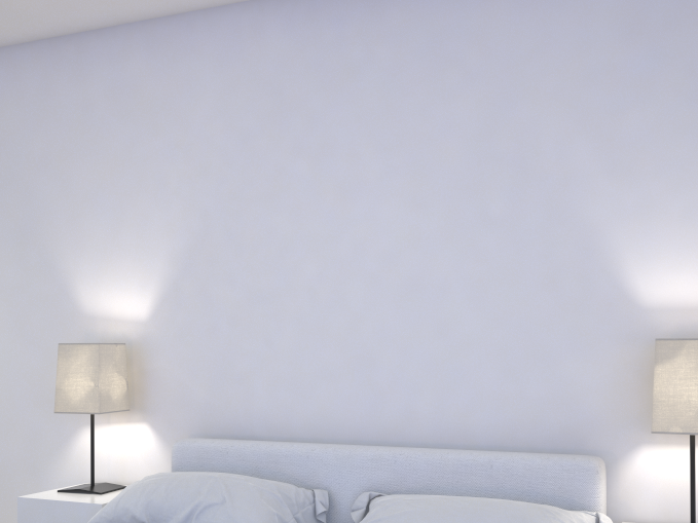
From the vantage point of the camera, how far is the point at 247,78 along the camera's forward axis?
3581 mm

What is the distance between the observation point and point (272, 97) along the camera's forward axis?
3.53m

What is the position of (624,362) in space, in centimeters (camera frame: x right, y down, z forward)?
(88, 32, 291)

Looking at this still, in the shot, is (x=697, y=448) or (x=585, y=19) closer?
(x=697, y=448)

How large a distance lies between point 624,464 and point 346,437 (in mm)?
976

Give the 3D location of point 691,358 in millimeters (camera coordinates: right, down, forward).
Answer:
(973, 275, 2586)

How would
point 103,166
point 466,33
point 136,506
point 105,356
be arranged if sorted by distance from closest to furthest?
point 136,506
point 466,33
point 105,356
point 103,166

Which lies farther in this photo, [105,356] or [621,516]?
[105,356]

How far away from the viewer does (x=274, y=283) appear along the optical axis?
11.3 feet

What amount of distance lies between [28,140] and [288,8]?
1333 mm

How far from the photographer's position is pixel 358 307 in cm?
331

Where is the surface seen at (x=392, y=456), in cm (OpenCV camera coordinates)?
(15, 66, 303)

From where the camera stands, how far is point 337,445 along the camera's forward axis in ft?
10.4

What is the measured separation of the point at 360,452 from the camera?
3.08 m

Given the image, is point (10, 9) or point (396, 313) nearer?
point (396, 313)

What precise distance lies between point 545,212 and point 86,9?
198 centimetres

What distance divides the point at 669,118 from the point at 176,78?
1.90m

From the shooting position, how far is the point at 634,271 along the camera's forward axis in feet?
9.61

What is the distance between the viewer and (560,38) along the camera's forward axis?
310 centimetres

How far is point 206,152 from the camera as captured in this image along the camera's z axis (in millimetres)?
3631

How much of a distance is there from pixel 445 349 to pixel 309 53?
1223 mm

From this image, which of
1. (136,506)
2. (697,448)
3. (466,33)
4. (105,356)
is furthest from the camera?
(105,356)

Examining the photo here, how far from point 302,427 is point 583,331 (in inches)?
42.8
